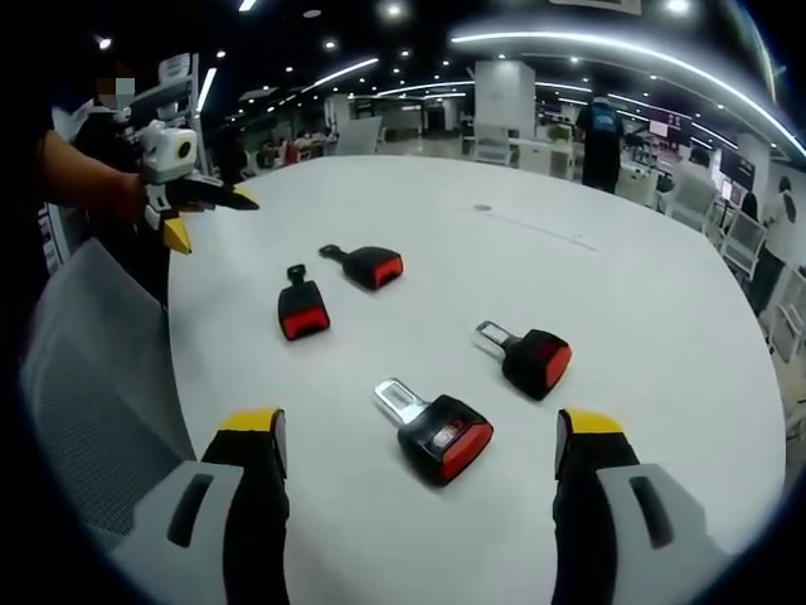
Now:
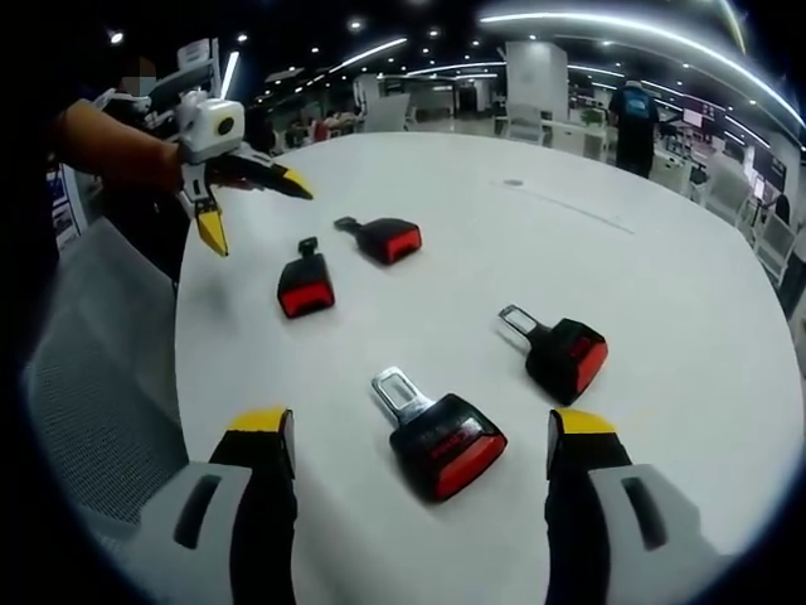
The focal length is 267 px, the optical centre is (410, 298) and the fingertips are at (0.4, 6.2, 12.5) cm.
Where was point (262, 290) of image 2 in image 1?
[259, 315]
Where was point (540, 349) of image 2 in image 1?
[513, 356]
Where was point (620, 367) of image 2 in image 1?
[587, 370]
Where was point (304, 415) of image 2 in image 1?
[315, 423]
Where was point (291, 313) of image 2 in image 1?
[291, 336]
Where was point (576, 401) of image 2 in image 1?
[546, 396]
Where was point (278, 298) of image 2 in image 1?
[279, 322]
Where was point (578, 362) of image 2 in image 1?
[546, 364]
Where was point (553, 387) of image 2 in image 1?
[525, 386]
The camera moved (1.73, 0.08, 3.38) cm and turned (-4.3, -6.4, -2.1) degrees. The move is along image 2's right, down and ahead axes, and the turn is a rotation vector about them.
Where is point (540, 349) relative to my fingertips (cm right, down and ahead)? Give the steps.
In image 1: (513, 356)
Lens distortion: small
Without the rotation = (513, 356) rotated by (4.3, 6.4, 2.1) degrees = (545, 342)
Disparity in y = 342 − 349 = -7 px, too small to triangulate
Estimated depth ≈ 15.8 cm
Right of the camera ≈ 8.5 cm
Down from the camera ≈ 3.4 cm
Offset = (right, down, depth) − fingertips = (8.5, 3.4, 15.8) − (0.4, 6.2, 12.5) = (8.1, -2.8, 3.3) cm
Between the fingers? no
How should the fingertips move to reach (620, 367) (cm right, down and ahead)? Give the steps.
In image 1: (587, 370)
Lens distortion: too large to triangulate
Estimated depth ≈ 15.7 cm
Right of the camera ≈ 16.5 cm
Down from the camera ≈ 5.5 cm
Offset = (right, down, depth) − fingertips = (16.5, 5.5, 15.7) − (0.4, 6.2, 12.5) = (16.1, -0.7, 3.2) cm
Between the fingers? no
